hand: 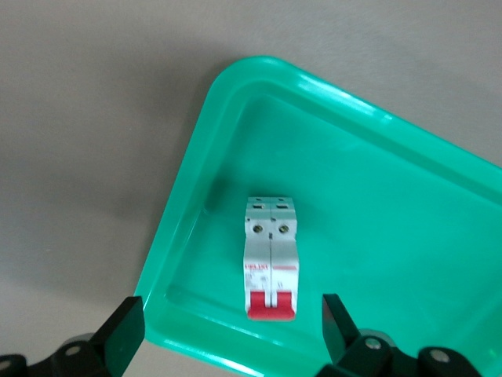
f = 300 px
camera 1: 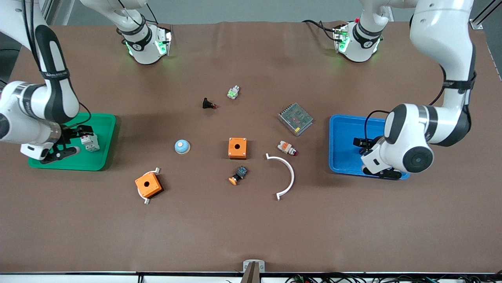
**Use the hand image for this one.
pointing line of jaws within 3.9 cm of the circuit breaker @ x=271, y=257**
Yes.

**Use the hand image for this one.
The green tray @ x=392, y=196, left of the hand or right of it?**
right

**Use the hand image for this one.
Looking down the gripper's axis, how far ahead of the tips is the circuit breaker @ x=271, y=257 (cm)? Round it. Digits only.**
3

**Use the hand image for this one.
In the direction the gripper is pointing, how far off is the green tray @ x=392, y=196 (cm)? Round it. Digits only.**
8

